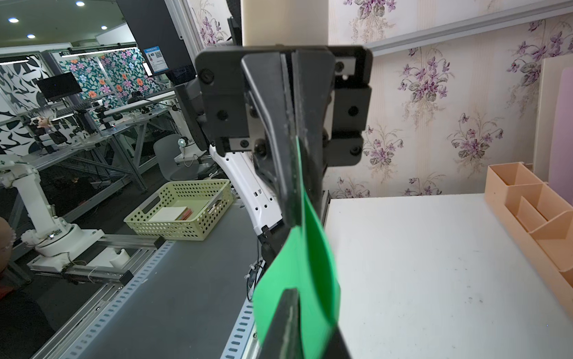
Which would the camera see as farther away: point (402,324) or point (259,13)? -> Point (402,324).
Which is the closer of the two, point (461,56) or point (568,318)? -> Point (568,318).
Farther one, point (35,207) or point (515,164)? -> Point (35,207).
